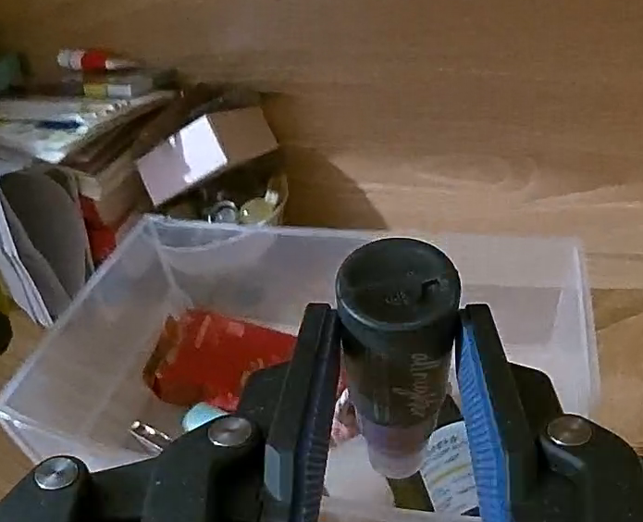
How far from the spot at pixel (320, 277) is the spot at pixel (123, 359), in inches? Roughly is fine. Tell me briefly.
About 5in.
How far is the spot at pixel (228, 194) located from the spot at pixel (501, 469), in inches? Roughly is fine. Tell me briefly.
About 13in.
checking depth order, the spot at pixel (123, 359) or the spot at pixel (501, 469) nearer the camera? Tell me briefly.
Going with the spot at pixel (501, 469).
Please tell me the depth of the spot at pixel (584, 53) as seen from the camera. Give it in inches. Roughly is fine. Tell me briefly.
Approximately 11in.
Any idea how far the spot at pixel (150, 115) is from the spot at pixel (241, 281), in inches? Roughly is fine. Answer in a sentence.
They're about 5in apart.
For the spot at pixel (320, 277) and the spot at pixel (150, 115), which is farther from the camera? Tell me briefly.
Looks like the spot at pixel (150, 115).
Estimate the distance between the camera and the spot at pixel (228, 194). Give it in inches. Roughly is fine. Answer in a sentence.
Its depth is about 15in.
